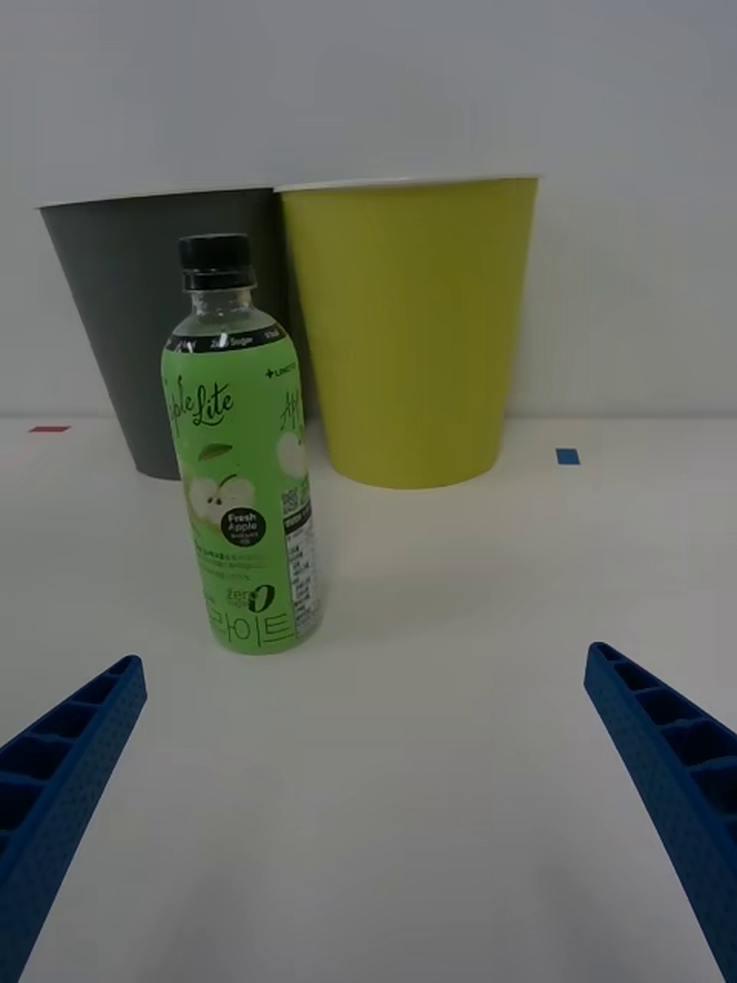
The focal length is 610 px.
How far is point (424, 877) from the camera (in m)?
0.21
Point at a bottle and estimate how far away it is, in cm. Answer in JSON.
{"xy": [243, 461], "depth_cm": 27.1}
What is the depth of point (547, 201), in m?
0.55
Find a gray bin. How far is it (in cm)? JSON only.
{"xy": [132, 309], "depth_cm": 45.7}
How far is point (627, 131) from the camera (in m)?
0.52
